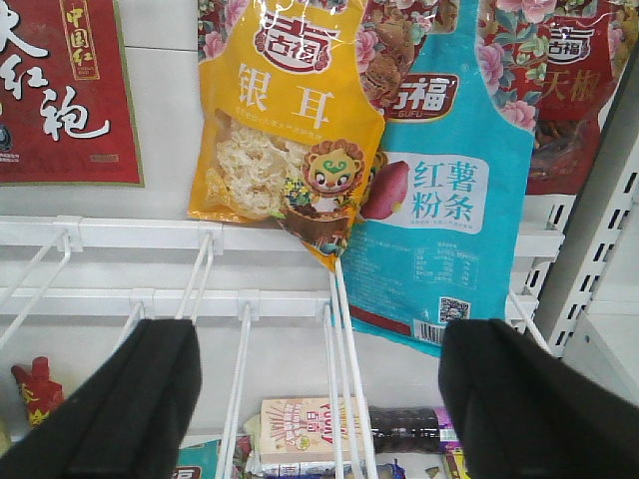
Does point (316, 173) sit beyond the 73 cm mark from the camera? Format: JSON Answer: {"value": false}
Does point (210, 355) sit beyond the 40 cm mark from the camera? Format: JSON Answer: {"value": true}
Does point (11, 59) sit beyond the 90 cm mark from the camera? Format: JSON Answer: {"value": false}
Does point (329, 81) sit beyond the 19 cm mark from the camera? Format: JSON Answer: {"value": true}
Does point (249, 454) sit beyond the 200 cm mark from the camera? Format: JSON Answer: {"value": false}
Does point (515, 68) sit beyond the 20 cm mark from the camera? Format: JSON Answer: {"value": true}
how far away is point (223, 212) from the camera in this shot
In centimetres, please. Round it. Format: JSON Answer: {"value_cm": 52}
In three-dimensional space, how far apart are point (223, 212) and point (210, 355) (centimetres)? Round it. Format: JSON Answer: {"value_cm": 24}
